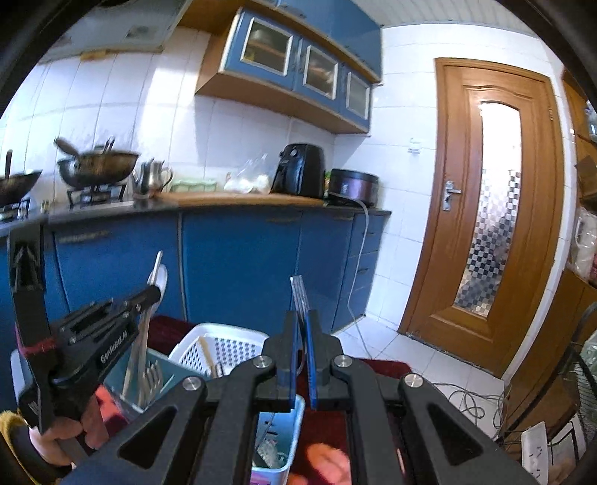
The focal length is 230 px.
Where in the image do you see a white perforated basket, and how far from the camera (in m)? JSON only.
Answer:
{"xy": [224, 343], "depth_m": 0.325}

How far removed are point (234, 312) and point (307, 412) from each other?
0.57m

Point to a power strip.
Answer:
(534, 448)

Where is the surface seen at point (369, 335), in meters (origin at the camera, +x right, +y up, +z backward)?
(0.460, -0.507, -1.403)

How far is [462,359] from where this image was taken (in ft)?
3.63

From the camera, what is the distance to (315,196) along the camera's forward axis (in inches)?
44.65

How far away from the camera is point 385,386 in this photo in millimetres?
71

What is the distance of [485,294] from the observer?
3.328 ft

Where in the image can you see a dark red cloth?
(377,368)

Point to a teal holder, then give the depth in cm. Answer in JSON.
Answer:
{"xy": [157, 369], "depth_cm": 17.9}

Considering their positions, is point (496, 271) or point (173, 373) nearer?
point (173, 373)

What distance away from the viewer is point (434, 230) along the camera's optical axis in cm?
119.3

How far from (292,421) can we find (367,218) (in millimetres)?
1158

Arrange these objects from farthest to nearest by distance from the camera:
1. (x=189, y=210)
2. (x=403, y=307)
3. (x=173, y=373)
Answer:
(x=403, y=307), (x=189, y=210), (x=173, y=373)

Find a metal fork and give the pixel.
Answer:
[299,295]

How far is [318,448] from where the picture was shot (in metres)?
0.22

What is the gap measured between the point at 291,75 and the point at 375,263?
1.25 metres

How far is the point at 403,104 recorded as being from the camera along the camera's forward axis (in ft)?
3.76

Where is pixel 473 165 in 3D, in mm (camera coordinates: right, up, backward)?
(992, 532, -945)

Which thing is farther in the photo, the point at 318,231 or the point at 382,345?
the point at 382,345

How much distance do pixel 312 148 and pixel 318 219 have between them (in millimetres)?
386

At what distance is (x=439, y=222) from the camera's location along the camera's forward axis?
1165 mm
